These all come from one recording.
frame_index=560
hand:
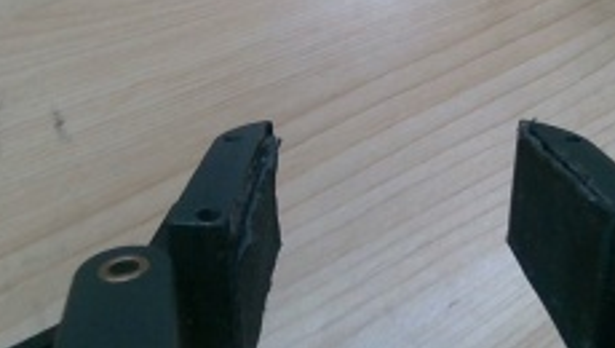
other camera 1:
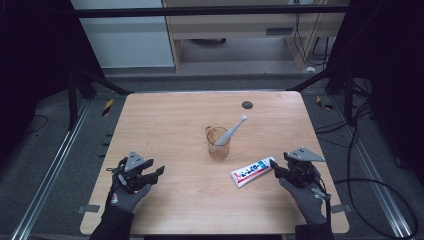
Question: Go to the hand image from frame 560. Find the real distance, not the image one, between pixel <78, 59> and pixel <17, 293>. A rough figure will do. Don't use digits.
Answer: Ninety-two millimetres

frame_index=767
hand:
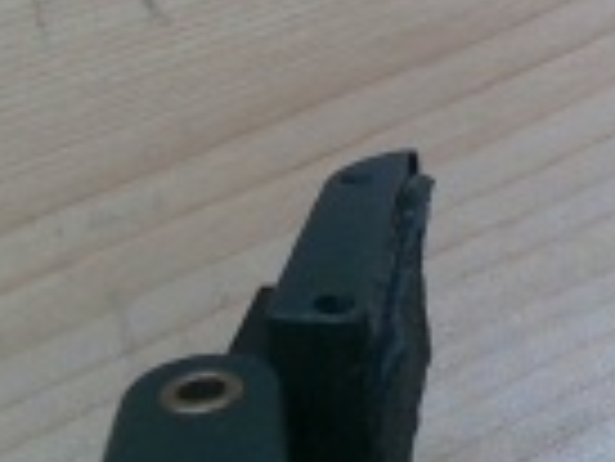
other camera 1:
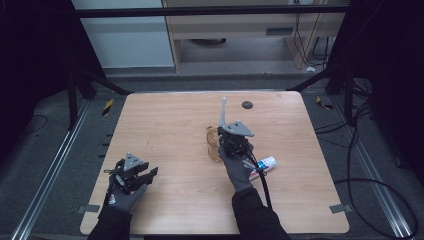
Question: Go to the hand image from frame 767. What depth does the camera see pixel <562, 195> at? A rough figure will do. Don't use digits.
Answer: One hundred sixty-three millimetres

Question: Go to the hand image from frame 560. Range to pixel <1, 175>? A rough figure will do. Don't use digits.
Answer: One hundred ninety-eight millimetres

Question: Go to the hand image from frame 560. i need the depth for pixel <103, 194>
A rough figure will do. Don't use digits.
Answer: One hundred ninety-three millimetres

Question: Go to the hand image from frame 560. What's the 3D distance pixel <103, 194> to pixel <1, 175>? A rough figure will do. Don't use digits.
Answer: Thirty-six millimetres

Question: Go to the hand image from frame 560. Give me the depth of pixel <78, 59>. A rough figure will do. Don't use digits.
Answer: Two hundred twenty-four millimetres

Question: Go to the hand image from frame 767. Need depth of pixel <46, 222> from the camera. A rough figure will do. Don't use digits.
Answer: One hundred seventy-seven millimetres

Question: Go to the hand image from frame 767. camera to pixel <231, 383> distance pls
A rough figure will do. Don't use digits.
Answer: Seventy-five millimetres

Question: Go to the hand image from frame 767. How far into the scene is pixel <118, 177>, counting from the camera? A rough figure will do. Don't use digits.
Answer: One hundred seventy-nine millimetres

